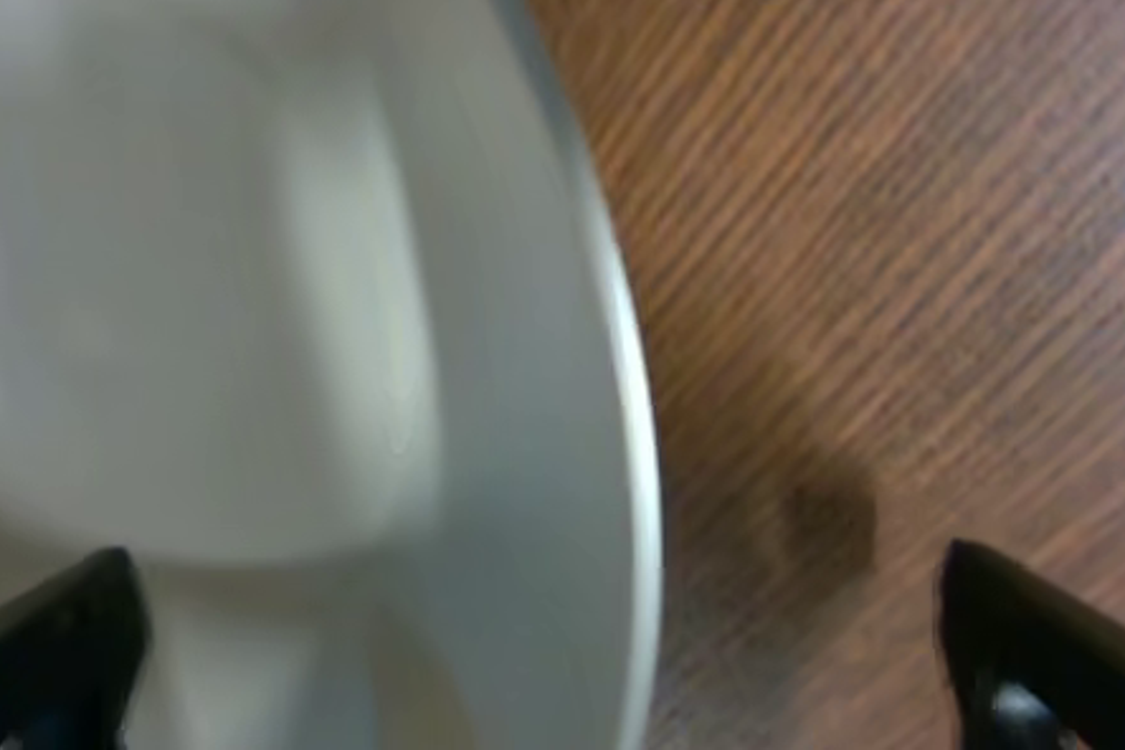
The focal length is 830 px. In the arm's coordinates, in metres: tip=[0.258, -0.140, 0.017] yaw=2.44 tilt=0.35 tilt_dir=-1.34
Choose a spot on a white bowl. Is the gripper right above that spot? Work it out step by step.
White bowl: at (178, 302)
Going straight down, the gripper lands at: (571, 495)
Offset right in the picture ≈ -0.066 m
Offset up in the picture ≈ 0.024 m
Picture right, in the arm's axes = (cos(yaw), sin(yaw)) = (cos(2.44), sin(2.44)) = (-0.764, 0.645)
Picture up, in the arm's axes = (-sin(yaw), cos(yaw)) = (-0.645, -0.764)
Move = offset right × picture right + offset up × picture up = -0.066 × (-0.764, 0.645) + 0.024 × (-0.645, -0.764) = (0.035, -0.061) m
Goal = tip + move = (0.258, -0.140) + (0.035, -0.061) = (0.293, -0.201) m
Length of the move = √(0.035² + (-0.061)²) = 0.070 m
Lined up (within 0.02 m)? 0.070 ≥ 0.02, so no
